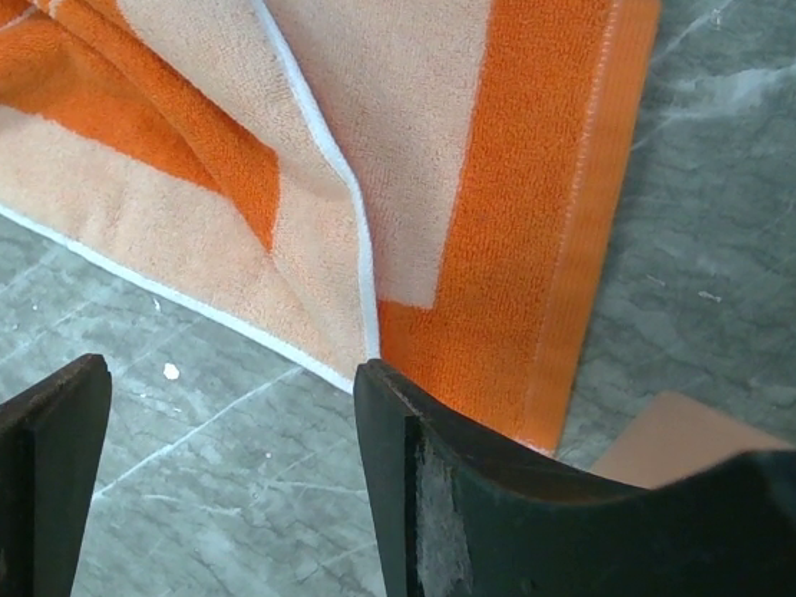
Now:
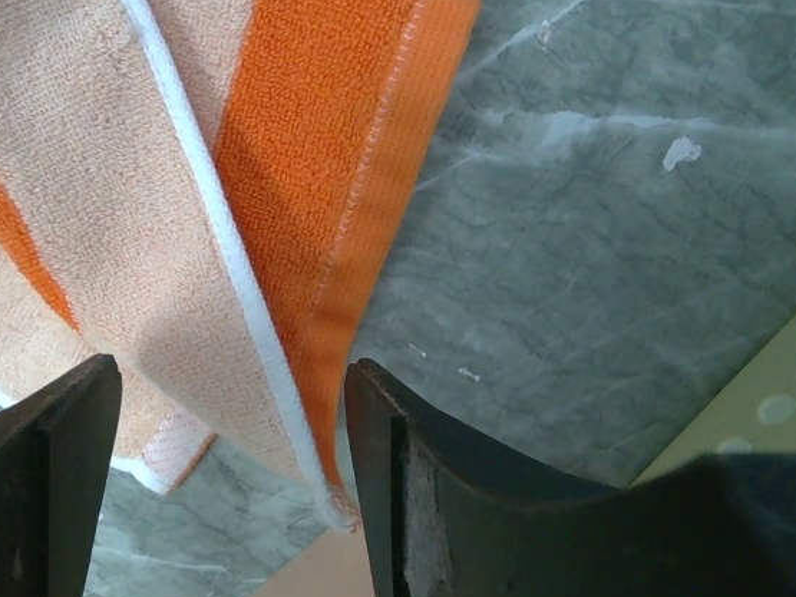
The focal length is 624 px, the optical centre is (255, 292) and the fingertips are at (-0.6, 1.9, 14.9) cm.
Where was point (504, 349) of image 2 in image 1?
[739, 270]
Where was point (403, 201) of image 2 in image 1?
[622, 160]
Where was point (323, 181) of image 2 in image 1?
[554, 151]
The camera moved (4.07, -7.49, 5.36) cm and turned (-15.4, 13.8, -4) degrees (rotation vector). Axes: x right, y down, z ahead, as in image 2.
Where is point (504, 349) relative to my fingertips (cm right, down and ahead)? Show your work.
Match in image 1: (739, 270)
Lens distortion: small
Corrected for the turn = (739, 270) rotated by (15.4, -13.8, 4) degrees = (551, 137)
Disparity in y = 137 - 349 = -212 px
Pixels from centre = 137 - 292 = -155 px
Depth = (focal length * move down - pixels from centre * move ahead) / disparity = (624 * (-7.49) - (-155) * 5.36) / (-212) = (-4673.76 - (-830.8)) / (-212) = -3842.96 / (-212) = 18.1 cm
Right of the camera = (x - centre x) * depth / focal length = (504 - 255) * 18.1 / 624 = 7.2 cm
Down from the camera = (y - centre y) * depth / focal length = (349 - 292) * 18.1 / 624 = 1.7 cm
Offset = (right, down, depth) - fingertips = (7.2, 1.7, 18.1) - (-0.6, 1.9, 14.9) = (7.8, -0.2, 3.2) cm
Between the fingers? no
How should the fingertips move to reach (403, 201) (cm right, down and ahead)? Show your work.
Match in image 1: (622, 160)
Lens distortion: small
Corrected for the turn = (622, 160) rotated by (15.4, -13.8, 4) degrees = (477, 16)
Disparity in y = 16 - 201 = -185 px
Pixels from centre = 16 - 292 = -276 px
Depth = (focal length * move down - pixels from centre * move ahead) / disparity = (624 * (-7.49) - (-276) * 5.36) / (-185) = (-4673.76 - (-1479.36)) / (-185) = -3194.4 / (-185) = 17.3 cm
Right of the camera = (x - centre x) * depth / focal length = (403 - 255) * 17.3 / 624 = 4.1 cm
Down from the camera = (y - centre y) * depth / focal length = (201 - 292) * 17.3 / 624 = -2.5 cm
Offset = (right, down, depth) - fingertips = (4.1, -2.5, 17.3) - (-0.6, 1.9, 14.9) = (4.7, -4.4, 2.4) cm
Between the fingers? no
